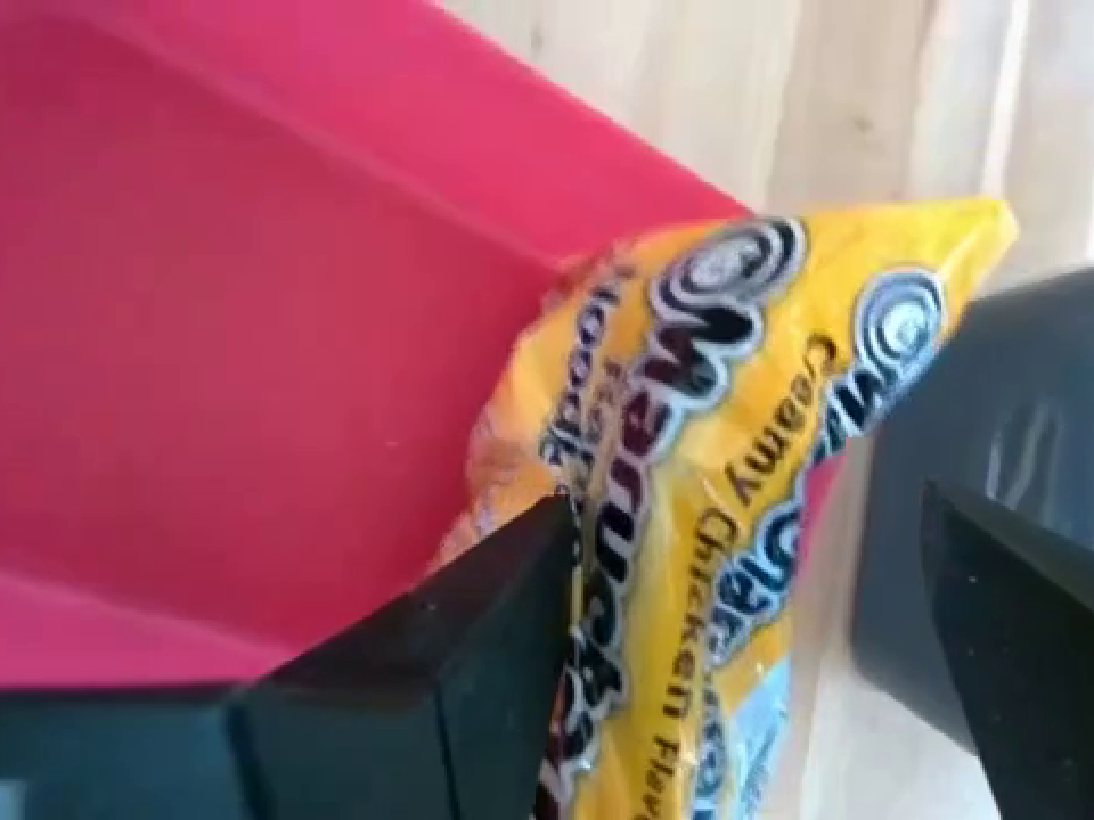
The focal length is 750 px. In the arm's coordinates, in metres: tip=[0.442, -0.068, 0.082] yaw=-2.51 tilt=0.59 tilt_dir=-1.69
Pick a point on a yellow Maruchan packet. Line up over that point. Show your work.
Yellow Maruchan packet: at (732, 342)
Where the gripper would land: (731, 538)
Offset right in the image ~ -0.010 m
Offset up in the image ~ 0.025 m
Image right, in the arm's axes = (cos(yaw), sin(yaw)) = (cos(-2.51), sin(-2.51)) = (-0.807, -0.590)
Image up, in the arm's axes = (-sin(yaw), cos(yaw)) = (0.590, -0.807)
Move = offset right * image right + offset up * image up = -0.010 * (-0.807, -0.590) + 0.025 * (0.590, -0.807) = (0.023, -0.014) m
Goal = tip + move = (0.442, -0.068) + (0.023, -0.014) = (0.465, -0.082) m
Distance to move = sqrt(0.023**2 + (-0.014)**2) = 0.027 m
Lined up before the move (within 0.02 m)? 0.027 >= 0.02, so no
